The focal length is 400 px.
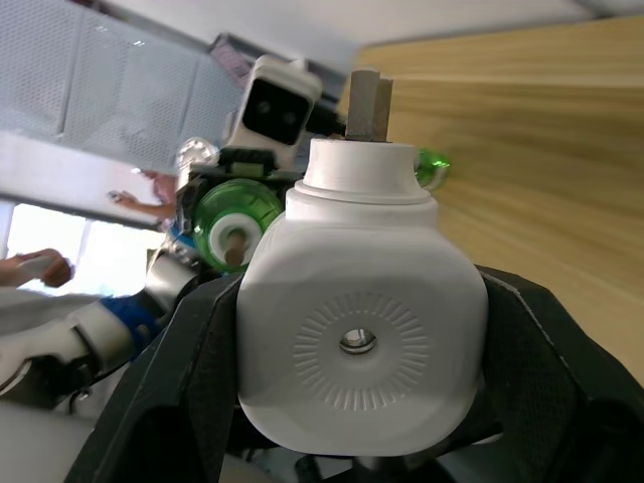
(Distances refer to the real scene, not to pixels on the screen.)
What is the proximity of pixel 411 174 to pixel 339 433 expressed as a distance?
61 millimetres

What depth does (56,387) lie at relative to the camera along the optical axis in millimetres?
293

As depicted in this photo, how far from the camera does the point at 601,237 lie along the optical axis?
30.9cm

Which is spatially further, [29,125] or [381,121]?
[29,125]

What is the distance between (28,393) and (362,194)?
32.4 cm

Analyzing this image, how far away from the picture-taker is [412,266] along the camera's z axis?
79 millimetres

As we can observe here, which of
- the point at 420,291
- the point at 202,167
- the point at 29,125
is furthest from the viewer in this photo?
the point at 29,125

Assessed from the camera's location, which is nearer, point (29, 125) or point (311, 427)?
point (311, 427)

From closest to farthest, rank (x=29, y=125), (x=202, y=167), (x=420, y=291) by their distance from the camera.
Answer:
(x=420, y=291), (x=202, y=167), (x=29, y=125)

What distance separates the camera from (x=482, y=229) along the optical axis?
16.29 inches

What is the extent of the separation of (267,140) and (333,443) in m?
0.206

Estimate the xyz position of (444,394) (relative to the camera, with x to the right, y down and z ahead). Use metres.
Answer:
(0.027, 0.034, 0.087)

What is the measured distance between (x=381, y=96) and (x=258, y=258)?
0.155 ft

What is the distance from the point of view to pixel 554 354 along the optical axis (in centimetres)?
6.2

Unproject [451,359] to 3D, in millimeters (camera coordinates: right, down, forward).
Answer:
(28, 25, 84)

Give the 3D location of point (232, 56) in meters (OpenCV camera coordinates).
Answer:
(-0.240, -0.497, 1.047)

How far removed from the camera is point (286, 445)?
9.0 centimetres

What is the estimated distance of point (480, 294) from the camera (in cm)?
8.4

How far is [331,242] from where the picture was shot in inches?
3.12

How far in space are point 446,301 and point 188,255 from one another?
294 mm

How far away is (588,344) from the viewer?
6.3cm

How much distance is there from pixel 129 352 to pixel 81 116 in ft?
3.719

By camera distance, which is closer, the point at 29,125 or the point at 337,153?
the point at 337,153
